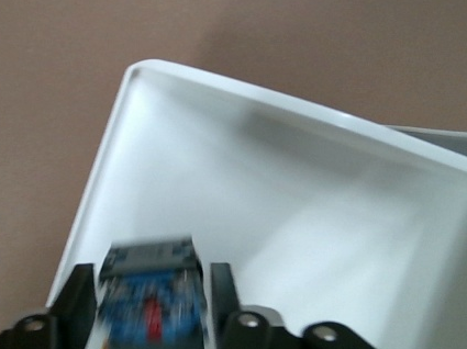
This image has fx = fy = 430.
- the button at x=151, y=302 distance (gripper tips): 1.1 inches.
